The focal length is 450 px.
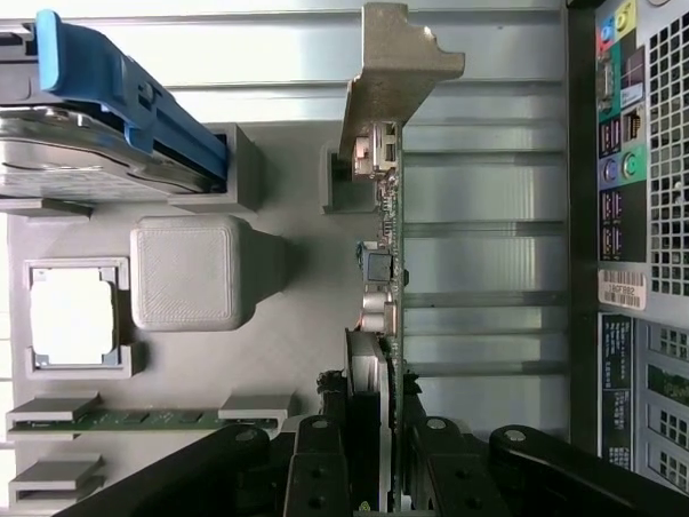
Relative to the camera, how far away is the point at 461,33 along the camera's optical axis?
252mm

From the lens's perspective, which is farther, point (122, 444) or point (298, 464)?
point (122, 444)

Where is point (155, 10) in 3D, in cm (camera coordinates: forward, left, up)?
(25.5, 10.8, 14.1)

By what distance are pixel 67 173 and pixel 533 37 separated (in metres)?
0.243

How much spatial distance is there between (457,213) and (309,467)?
193 mm

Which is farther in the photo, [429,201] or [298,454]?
[429,201]

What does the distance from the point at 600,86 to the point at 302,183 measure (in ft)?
0.534

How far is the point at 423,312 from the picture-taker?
10.10 inches

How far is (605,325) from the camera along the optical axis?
23.8 centimetres

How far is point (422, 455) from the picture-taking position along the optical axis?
9.5cm

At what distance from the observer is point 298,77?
0.835 ft

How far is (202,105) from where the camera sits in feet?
0.840

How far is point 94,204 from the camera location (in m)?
0.247

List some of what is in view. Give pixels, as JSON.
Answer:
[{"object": "gpu", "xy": [385, 243]}]

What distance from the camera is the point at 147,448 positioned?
0.251 m

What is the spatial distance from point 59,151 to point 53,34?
41 mm

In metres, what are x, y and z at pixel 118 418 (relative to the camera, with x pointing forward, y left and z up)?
(0.239, 0.121, -0.086)
